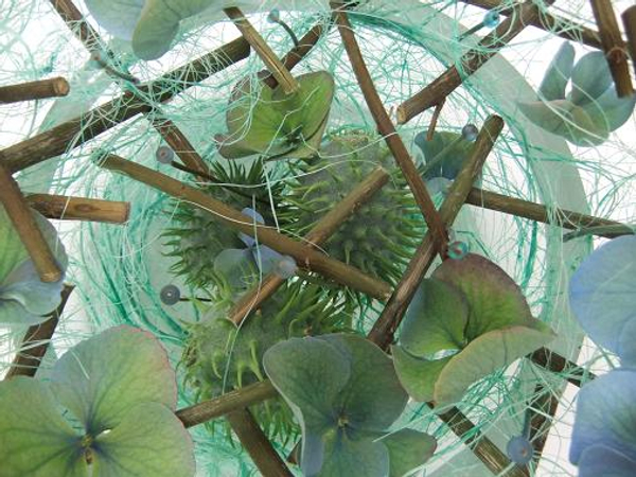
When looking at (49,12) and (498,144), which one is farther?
(498,144)

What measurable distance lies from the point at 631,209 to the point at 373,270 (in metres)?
0.14

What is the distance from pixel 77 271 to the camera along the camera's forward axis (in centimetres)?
31

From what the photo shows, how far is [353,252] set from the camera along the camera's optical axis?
0.21 m

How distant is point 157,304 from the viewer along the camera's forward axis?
31 cm

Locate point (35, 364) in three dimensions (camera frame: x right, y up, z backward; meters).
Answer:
(-0.07, -0.03, -0.20)

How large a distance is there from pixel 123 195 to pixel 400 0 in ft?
0.36

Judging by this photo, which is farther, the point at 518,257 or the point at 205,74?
the point at 518,257

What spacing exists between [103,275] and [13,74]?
0.08 m

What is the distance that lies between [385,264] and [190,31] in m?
0.08

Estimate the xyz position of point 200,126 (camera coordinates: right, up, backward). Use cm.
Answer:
(-4, 4, -28)

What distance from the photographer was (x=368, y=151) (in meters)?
0.22

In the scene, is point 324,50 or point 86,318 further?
point 86,318

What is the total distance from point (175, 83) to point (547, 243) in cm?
11

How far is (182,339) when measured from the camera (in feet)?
0.91

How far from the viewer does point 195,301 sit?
211 millimetres

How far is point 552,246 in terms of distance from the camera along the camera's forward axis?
0.23 metres

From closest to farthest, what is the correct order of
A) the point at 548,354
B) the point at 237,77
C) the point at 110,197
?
the point at 548,354 → the point at 237,77 → the point at 110,197

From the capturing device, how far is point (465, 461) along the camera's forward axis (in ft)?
0.91

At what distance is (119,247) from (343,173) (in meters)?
0.11

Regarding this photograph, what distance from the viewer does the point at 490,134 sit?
20cm

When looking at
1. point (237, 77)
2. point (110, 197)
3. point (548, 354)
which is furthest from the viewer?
point (110, 197)

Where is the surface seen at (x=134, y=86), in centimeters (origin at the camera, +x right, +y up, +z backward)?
(-4, 4, -20)
